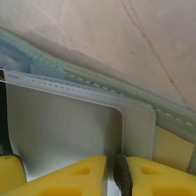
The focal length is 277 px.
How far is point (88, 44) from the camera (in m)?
0.087
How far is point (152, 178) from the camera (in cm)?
7.2
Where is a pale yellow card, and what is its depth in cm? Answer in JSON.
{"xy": [172, 147], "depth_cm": 8.0}
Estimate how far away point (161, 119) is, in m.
0.079
